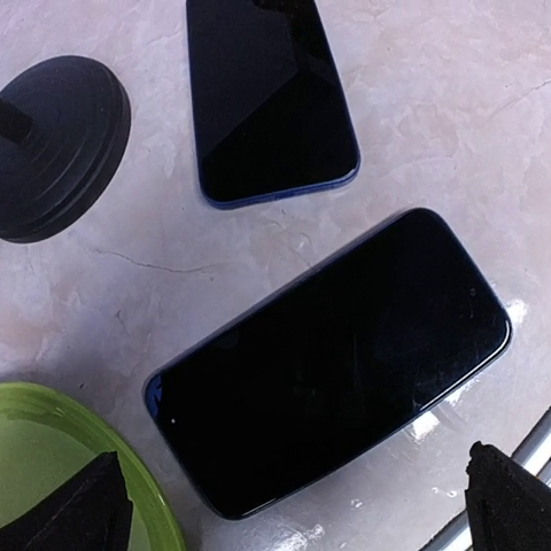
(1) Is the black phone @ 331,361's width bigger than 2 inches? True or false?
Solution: True
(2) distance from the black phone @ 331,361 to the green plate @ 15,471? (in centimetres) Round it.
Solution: 17 centimetres
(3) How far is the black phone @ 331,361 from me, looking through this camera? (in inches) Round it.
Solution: 6 inches
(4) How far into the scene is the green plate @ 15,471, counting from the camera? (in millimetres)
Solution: 156 millimetres
